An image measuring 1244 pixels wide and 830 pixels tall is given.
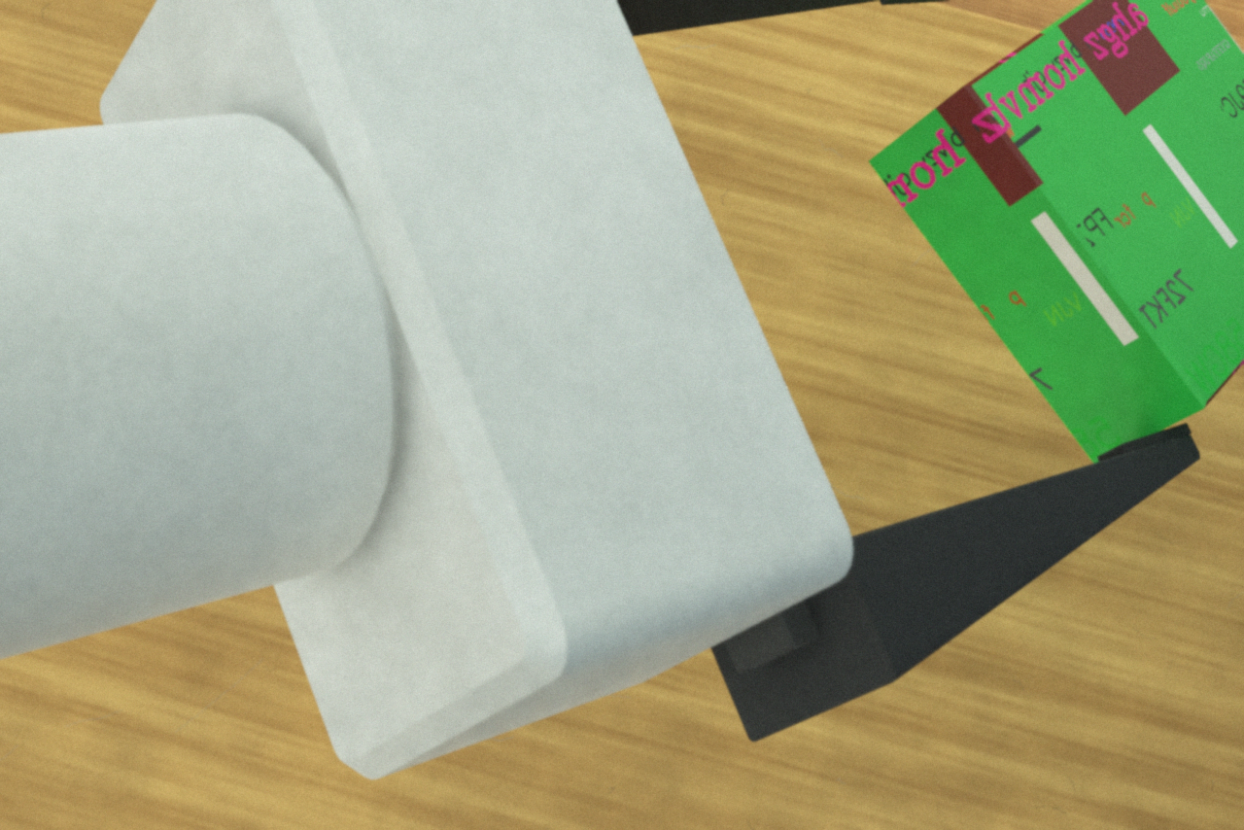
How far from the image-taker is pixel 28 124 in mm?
481

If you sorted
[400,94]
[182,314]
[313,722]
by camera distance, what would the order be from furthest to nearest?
[313,722], [400,94], [182,314]

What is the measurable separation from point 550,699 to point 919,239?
0.28m

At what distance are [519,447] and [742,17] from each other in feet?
0.45

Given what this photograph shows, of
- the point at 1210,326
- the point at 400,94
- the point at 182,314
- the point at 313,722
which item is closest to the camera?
the point at 182,314

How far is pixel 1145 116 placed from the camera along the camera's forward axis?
333 mm

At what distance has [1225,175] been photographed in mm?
340

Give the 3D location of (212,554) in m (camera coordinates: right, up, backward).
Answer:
(-0.046, -0.016, -0.201)

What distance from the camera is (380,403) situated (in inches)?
8.11

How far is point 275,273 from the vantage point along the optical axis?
0.650 ft

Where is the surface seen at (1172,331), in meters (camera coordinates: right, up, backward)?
(0.096, 0.014, -0.311)

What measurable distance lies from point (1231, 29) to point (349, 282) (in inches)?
52.30

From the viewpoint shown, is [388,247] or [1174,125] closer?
[388,247]

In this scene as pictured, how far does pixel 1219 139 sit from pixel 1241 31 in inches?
44.98

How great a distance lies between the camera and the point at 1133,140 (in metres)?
0.33

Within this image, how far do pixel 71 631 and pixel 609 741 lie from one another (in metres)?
0.27

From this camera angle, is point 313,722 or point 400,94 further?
point 313,722

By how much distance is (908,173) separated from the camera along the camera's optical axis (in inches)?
12.74

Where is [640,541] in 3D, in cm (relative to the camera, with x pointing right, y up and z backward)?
(0.2, -1.5, -21.0)

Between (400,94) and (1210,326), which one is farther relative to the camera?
(1210,326)

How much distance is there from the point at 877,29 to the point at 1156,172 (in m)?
0.17

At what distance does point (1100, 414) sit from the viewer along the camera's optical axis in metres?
0.32

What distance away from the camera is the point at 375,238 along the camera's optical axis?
0.690ft
